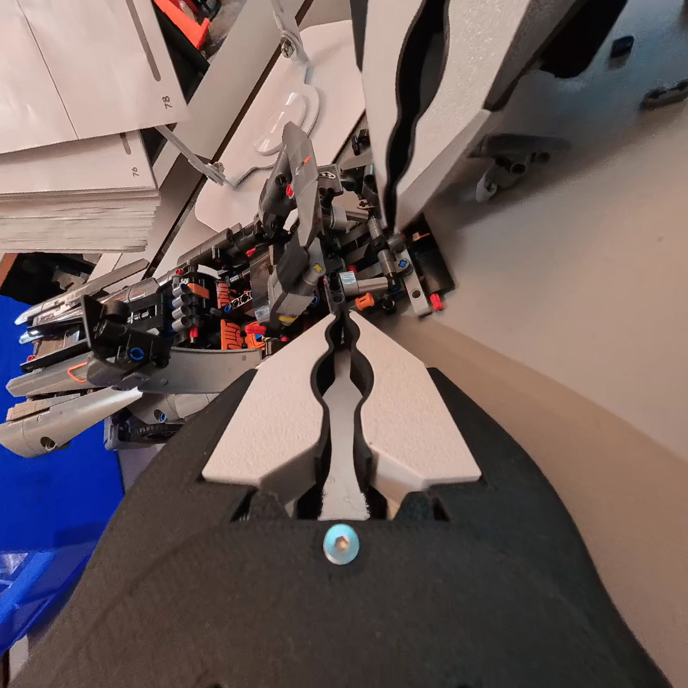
Relative to the camera, the point at (625, 266) sits at a depth of 123 mm.
In the real scene, the point at (545, 242) and the point at (165, 156) are separated by 499 mm, point to point.
The point at (625, 266) and the point at (172, 43) sit about 1346 mm from each other.
The scene depth at the point at (165, 156) is 414 mm.
The point at (650, 127) and the point at (7, 395) are 455 mm apart.
In this image, the depth of the point at (545, 242) is roughly 141 mm.
Between the point at (650, 127) and the point at (7, 395), the greater distance from the camera belongs to the point at (7, 395).
The scene depth at the point at (297, 541) is 49 mm.
